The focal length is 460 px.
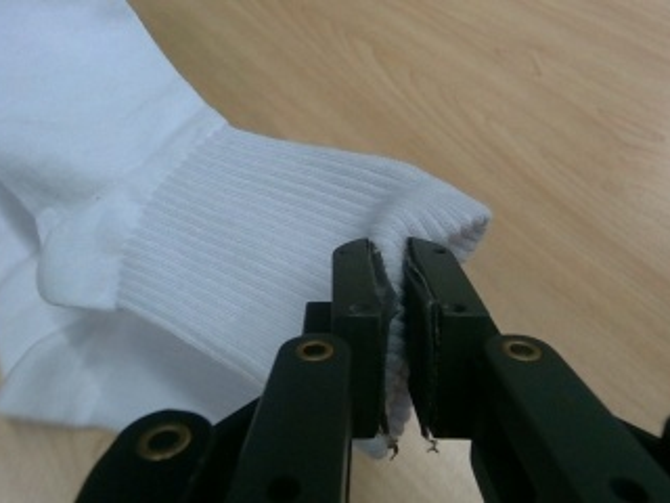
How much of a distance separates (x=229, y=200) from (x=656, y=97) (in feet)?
0.803

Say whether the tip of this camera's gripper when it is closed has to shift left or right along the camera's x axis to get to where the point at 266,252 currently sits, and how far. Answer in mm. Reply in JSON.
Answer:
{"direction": "left", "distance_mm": 30}

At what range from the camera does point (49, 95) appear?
0.177 meters

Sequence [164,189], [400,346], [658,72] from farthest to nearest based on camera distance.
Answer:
1. [658,72]
2. [164,189]
3. [400,346]

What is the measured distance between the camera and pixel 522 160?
228mm

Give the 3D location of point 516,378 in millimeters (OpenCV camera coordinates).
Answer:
(26, 18, 63)

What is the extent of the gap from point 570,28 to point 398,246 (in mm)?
252

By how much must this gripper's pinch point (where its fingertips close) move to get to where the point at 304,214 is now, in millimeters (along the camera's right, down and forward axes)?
(-21, -17, 16)

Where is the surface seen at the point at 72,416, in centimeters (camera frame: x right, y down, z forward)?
(-10.1, 6.3, 17.8)

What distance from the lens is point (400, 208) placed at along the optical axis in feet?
0.386

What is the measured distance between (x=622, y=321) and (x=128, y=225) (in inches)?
7.59

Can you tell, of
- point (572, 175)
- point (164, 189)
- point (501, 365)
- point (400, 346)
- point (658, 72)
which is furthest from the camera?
point (658, 72)

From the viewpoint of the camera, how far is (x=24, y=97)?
175 millimetres

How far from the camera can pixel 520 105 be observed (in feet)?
0.807

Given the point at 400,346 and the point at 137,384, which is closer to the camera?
the point at 400,346

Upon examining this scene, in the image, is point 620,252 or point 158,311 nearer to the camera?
point 158,311

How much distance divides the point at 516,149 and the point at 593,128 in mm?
46

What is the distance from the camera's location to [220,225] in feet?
0.435

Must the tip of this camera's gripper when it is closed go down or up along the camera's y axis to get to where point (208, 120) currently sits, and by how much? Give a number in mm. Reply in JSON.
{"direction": "up", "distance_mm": 55}

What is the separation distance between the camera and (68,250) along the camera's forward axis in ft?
0.461

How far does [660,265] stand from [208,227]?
0.192m

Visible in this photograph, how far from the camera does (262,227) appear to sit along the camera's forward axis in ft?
0.416

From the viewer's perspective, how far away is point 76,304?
13.3 centimetres

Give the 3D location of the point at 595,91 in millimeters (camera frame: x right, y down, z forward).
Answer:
(146, -90, 248)

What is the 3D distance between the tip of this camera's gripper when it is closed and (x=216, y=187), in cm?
6.6

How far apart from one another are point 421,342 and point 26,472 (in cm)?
17.1
